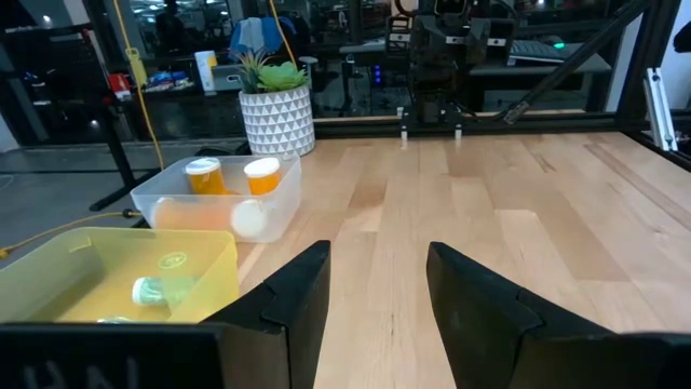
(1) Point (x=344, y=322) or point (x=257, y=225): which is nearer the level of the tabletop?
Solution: It's point (x=344, y=322).
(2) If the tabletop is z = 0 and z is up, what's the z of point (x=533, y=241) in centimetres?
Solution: Its height is 0.0 cm.
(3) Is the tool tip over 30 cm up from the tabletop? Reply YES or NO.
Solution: NO
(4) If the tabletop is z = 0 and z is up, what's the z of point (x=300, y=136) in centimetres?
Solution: Its height is 3.3 cm.
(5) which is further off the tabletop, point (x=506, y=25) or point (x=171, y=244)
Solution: It's point (x=506, y=25).
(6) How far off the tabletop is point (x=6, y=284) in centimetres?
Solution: Its height is 5.6 cm.
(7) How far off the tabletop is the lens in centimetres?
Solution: It's 23.0 cm up.
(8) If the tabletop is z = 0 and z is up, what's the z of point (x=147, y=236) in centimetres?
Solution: It's 5.5 cm up.
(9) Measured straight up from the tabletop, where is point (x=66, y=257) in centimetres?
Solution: It's 4.5 cm up.
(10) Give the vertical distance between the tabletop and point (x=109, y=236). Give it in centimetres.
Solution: Its height is 5.3 cm.
